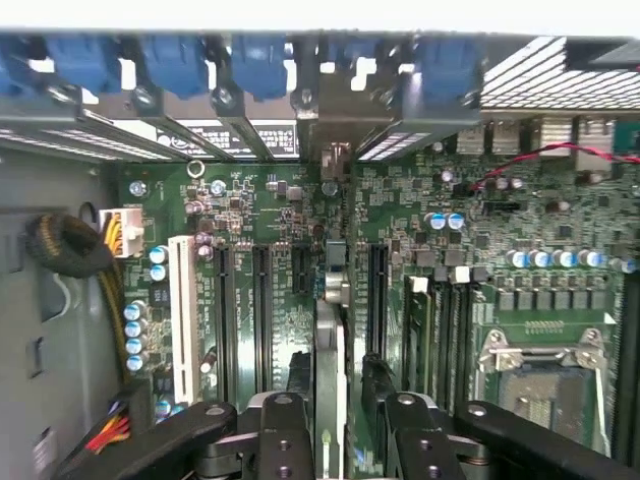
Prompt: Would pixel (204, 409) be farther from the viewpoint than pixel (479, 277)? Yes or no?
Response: No.

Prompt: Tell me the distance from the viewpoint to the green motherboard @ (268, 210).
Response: 0.211 m.

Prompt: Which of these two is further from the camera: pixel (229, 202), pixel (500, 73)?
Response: Pixel (229, 202).

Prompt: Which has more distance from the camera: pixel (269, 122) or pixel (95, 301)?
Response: Pixel (95, 301).

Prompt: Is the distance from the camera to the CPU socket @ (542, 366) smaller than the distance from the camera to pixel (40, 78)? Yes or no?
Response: No.

